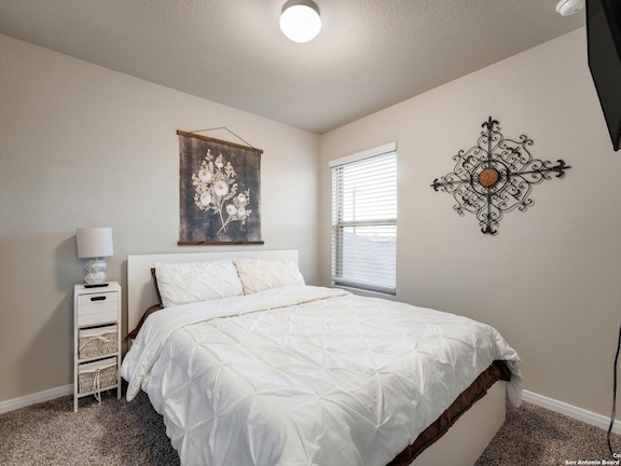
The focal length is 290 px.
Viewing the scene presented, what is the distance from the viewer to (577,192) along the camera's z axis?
194cm

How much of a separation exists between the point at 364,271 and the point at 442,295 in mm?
946

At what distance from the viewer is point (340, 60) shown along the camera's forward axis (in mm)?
2277

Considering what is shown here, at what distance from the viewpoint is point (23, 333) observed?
2087 millimetres

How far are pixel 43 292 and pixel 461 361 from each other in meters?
2.77

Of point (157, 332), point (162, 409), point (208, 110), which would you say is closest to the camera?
point (162, 409)

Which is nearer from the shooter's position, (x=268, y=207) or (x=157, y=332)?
(x=157, y=332)

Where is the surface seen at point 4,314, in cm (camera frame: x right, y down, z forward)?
(-208, 55, 202)

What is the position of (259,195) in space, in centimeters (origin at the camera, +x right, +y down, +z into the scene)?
(-57, -42, 330)

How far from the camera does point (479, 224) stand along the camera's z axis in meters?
2.41

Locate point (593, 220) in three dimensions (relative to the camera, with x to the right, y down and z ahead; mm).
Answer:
(1829, -79, 1878)

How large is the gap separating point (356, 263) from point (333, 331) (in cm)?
190

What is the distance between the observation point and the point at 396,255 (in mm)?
3016

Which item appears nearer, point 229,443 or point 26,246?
point 229,443

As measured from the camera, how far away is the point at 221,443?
101 centimetres

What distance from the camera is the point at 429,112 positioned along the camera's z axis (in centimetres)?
272

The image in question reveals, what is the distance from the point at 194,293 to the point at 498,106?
9.24 ft

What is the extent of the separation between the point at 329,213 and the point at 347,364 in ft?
8.70

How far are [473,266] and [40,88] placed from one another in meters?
3.58

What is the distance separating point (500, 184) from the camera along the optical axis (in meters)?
2.29

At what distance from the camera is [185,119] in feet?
9.17

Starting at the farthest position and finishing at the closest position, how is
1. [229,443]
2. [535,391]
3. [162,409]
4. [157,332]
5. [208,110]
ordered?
1. [208,110]
2. [535,391]
3. [157,332]
4. [162,409]
5. [229,443]

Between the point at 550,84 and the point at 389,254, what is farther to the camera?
the point at 389,254
